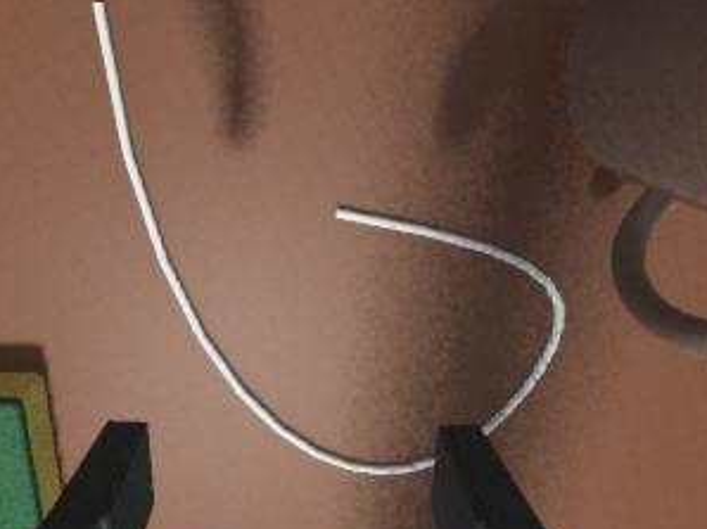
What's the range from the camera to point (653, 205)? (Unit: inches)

7.9 inches

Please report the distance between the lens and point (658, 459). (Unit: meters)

0.274 meters

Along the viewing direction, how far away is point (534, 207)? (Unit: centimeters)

22.9 centimeters

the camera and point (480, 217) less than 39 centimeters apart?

Yep

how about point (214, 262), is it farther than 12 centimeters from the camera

Yep

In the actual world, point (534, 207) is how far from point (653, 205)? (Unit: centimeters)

4.0 centimeters

